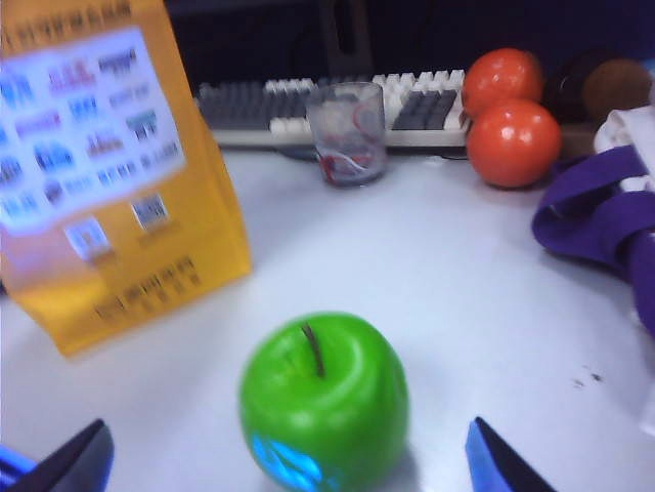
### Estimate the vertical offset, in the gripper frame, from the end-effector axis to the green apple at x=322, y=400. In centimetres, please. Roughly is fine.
7 cm down

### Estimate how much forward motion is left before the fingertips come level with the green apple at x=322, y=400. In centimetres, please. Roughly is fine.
6 cm

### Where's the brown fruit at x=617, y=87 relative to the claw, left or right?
Right

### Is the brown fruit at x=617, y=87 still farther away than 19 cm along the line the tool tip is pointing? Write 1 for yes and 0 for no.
1

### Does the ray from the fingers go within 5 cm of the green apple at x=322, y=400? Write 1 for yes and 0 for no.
0

